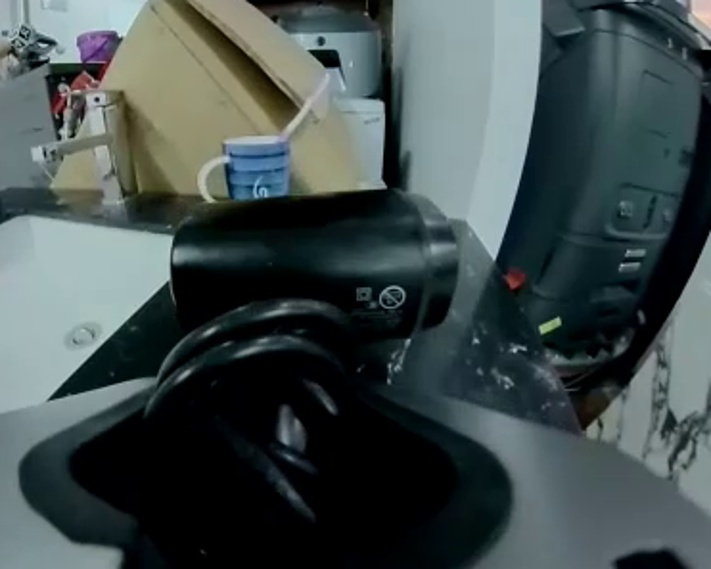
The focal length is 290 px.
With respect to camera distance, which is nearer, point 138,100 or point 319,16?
point 138,100

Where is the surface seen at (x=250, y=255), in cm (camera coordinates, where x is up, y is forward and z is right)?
(1.0, 10.3, -3.9)

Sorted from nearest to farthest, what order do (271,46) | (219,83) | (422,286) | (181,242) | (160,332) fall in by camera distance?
(181,242) < (422,286) < (160,332) < (219,83) < (271,46)

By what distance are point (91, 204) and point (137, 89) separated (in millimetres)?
202

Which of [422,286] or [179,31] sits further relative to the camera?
[179,31]

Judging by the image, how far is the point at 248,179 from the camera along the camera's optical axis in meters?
0.266

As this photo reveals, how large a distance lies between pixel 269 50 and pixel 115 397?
388 mm

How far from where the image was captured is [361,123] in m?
0.856

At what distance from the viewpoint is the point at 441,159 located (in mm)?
793

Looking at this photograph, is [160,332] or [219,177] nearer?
[160,332]

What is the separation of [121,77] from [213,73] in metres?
0.156

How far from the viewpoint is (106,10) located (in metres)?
1.341

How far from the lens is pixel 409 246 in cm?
11.7

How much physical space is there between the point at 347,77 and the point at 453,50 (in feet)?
1.916

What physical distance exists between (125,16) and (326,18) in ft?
9.342

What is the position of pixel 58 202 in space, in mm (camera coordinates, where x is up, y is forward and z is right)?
(128, 310, -496)

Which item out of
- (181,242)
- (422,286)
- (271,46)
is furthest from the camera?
(271,46)

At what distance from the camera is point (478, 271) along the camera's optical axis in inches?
10.71

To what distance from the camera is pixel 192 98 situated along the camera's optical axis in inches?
10.61

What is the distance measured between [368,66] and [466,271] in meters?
1.211

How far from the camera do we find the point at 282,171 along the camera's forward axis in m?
0.285

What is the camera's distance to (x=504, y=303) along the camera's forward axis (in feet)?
0.763

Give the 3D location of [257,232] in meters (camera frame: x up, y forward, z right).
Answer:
(0.019, 0.104, -0.036)
